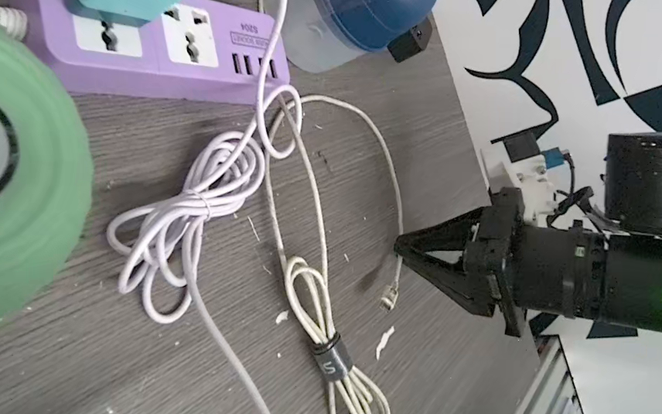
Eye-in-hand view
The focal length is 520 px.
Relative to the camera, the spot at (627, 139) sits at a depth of 32.3 cm.
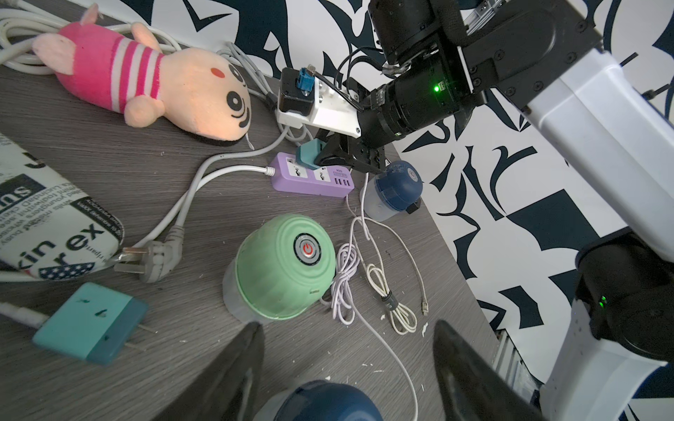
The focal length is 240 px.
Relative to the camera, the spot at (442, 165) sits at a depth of 75.0 cm.
